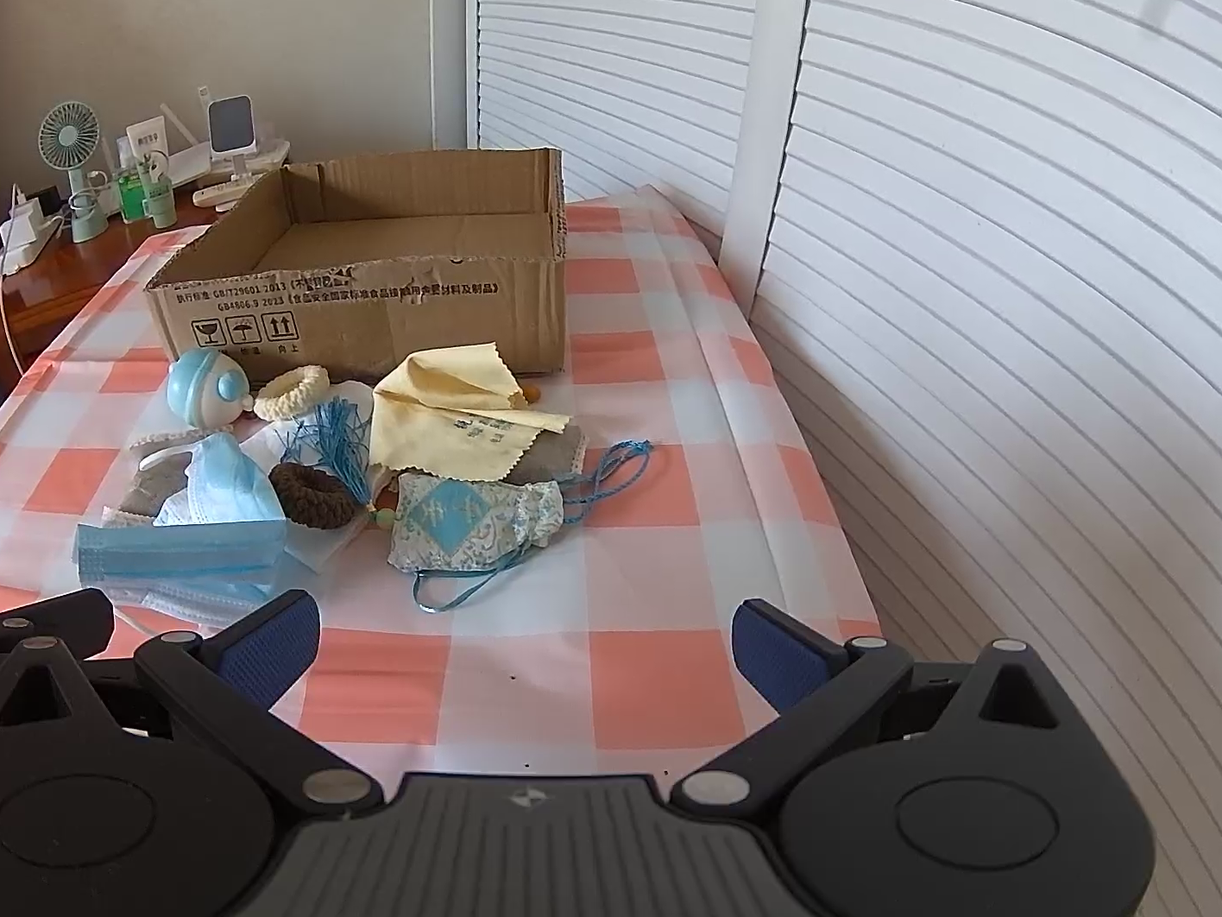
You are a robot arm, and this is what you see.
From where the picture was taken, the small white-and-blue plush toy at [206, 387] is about 12.6 inches away.
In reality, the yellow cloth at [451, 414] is 2.5 inches wide.
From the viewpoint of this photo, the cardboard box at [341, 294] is 13.0 inches away.
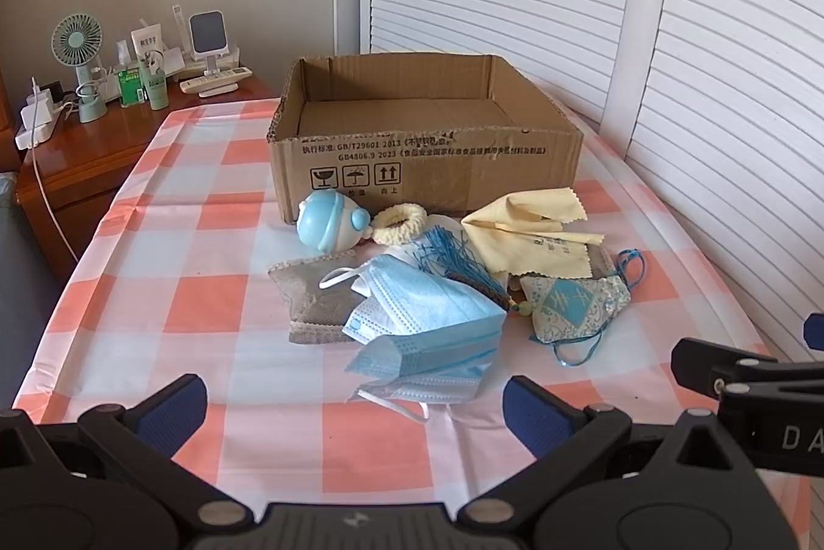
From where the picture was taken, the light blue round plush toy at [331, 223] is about 12.2 inches away.
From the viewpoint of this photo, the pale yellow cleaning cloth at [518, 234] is 12.9 inches away.
